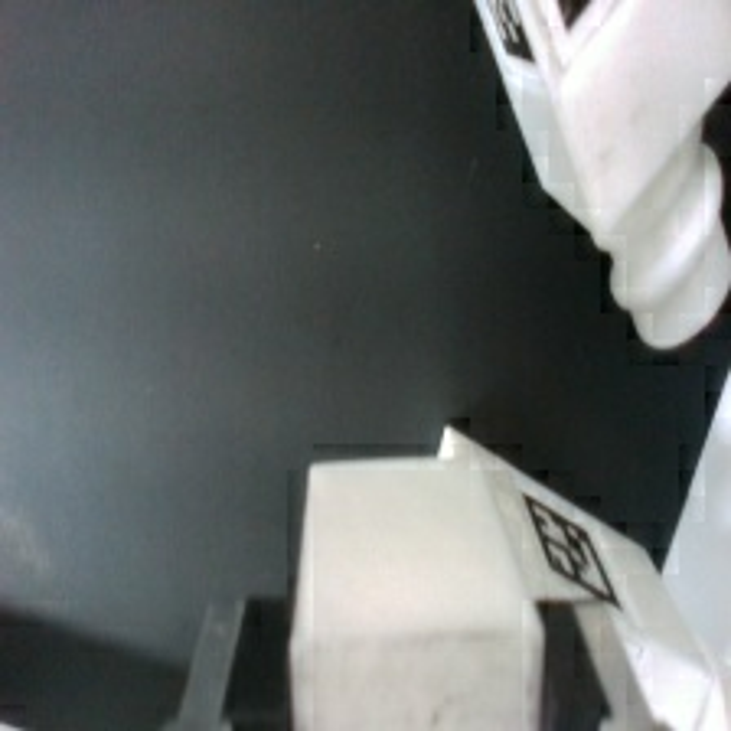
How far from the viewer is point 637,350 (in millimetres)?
135

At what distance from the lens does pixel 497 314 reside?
0.131 metres

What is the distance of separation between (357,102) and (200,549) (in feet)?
0.257

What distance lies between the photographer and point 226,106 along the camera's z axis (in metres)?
0.117

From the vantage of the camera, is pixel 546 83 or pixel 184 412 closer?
pixel 546 83

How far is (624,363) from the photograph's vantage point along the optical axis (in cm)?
13.6

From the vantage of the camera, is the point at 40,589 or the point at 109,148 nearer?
the point at 109,148

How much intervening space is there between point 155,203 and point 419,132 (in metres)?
0.062

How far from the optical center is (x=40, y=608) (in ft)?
0.459

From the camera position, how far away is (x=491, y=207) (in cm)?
12.5

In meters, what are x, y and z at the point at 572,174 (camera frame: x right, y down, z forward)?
(0.035, -0.018, 0.090)

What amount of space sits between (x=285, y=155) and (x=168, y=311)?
0.036 metres

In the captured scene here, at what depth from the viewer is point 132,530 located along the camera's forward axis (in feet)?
0.450

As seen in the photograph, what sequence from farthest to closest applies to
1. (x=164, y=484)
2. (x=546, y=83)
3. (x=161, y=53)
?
(x=164, y=484) > (x=161, y=53) > (x=546, y=83)

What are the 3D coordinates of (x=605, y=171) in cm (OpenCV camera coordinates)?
(3.9, -1.8, 8.6)

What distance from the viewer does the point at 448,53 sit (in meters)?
0.118

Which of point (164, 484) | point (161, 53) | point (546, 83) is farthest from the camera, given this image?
point (164, 484)

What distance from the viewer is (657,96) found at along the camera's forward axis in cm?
8.3

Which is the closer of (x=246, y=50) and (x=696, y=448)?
(x=246, y=50)

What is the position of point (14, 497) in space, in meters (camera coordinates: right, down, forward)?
(-0.092, 0.020, 0.133)

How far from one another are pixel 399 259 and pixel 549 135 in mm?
43

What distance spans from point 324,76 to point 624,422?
94 mm

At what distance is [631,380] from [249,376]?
10.0cm
